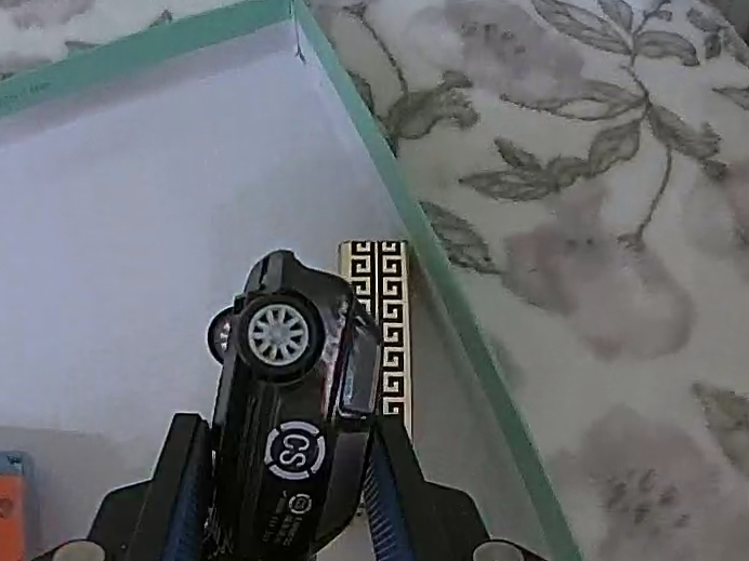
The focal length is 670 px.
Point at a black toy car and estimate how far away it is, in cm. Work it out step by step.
Pixel: (300, 347)
Endpoints: (216, 451), (366, 459)
Span in pixels = sqrt((366 - 216)^2 + (459 - 451)^2) = 150 px
Physical span ≈ 2.5 cm
Depth = focal length * physical span / span in pixels = 670 * 2.5 / 150 = 11.2 cm
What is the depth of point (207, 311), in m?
0.207
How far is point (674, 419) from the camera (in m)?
0.173
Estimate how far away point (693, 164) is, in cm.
21.9
